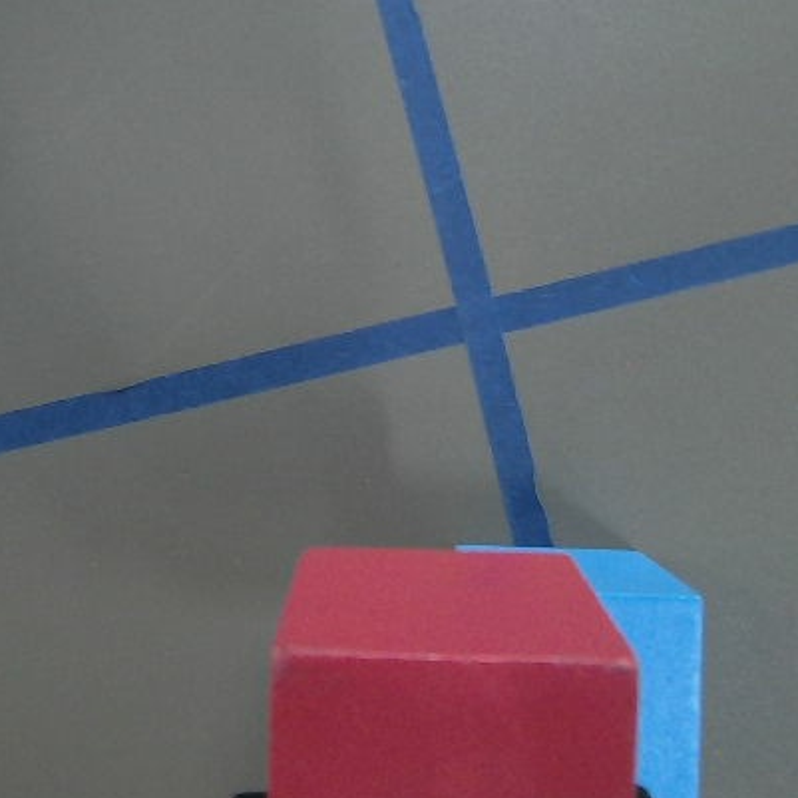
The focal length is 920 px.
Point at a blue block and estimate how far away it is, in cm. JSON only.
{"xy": [657, 609], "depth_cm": 19.0}
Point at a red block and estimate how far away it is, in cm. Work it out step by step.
Location: (444, 679)
Edge pixels: (273, 678), (635, 678)
Size in the image = 635 - 273 = 362 px
Actual size: about 5.0 cm
Distance from the camera = focal length * actual size / size in the image = 920 * 5.0 / 362 = 12.7 cm
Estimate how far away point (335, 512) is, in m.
0.24
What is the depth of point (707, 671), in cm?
23.9
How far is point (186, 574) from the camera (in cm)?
24.3
